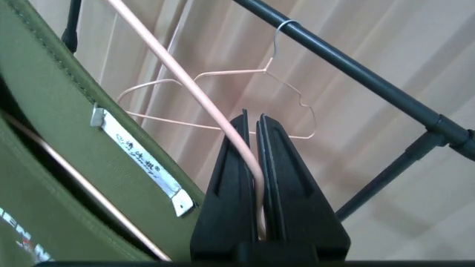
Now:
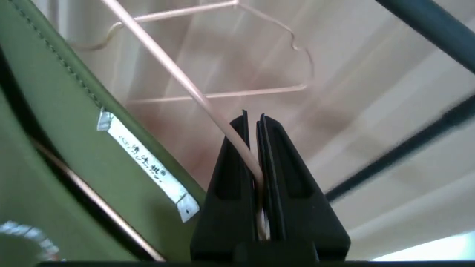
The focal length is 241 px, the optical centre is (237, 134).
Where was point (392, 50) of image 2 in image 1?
[401, 123]
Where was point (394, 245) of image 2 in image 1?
out of view
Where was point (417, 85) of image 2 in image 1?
[431, 155]
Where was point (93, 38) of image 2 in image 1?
[173, 97]
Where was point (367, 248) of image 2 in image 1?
out of view
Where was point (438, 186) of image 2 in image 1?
out of view
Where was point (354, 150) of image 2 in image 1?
[379, 216]
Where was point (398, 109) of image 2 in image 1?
[417, 177]
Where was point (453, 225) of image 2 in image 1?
out of view
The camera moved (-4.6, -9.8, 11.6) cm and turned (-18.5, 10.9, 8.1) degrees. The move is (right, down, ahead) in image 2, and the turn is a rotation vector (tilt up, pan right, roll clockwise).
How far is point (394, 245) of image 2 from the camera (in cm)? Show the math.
Same point in image 1: out of view, so can't triangulate
Estimated depth ~ 95.1 cm
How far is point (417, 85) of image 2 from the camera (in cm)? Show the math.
Same point in image 1: (431, 155)
Lens distortion: small
With the camera's turn undone = (431, 155) rotated by (18.5, -10.9, -8.1) degrees = (366, 56)
Shift in x = 366 - 417 = -51 px
Pixels from centre = 366 - 237 = 129 px
Depth = (focal length * move right - pixels from centre * move ahead) / shift = (241 * (-4.6) - 129 * 11.6) / (-51) = (-1108.6 - 1496.4) / (-51) = -2605 / (-51) = 51.1 cm
